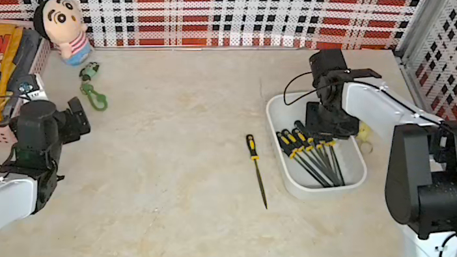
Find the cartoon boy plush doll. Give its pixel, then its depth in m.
(62, 21), 1.104 m
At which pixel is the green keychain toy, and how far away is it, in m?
(99, 101), 1.140 m
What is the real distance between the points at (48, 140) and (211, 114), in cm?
48.1
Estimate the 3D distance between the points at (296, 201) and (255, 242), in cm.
12.6
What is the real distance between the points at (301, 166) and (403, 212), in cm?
42.2
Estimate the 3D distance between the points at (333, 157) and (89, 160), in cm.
52.8
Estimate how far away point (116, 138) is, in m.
1.064
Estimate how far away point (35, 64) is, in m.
1.100
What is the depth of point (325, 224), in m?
0.938
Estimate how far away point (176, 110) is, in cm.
113.0
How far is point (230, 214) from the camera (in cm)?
96.4
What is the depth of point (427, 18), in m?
1.157
